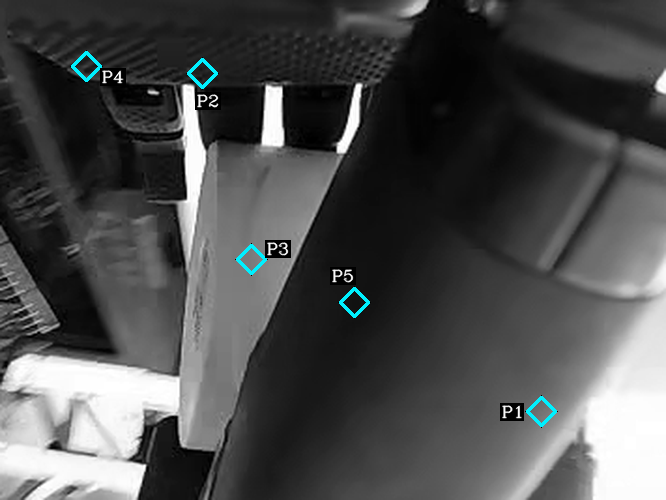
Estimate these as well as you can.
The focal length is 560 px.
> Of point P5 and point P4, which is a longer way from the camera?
Point P4.
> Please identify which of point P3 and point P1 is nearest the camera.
Point P1.
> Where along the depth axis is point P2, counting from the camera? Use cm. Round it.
About 9 cm.
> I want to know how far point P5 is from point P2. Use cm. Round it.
About 5 cm.
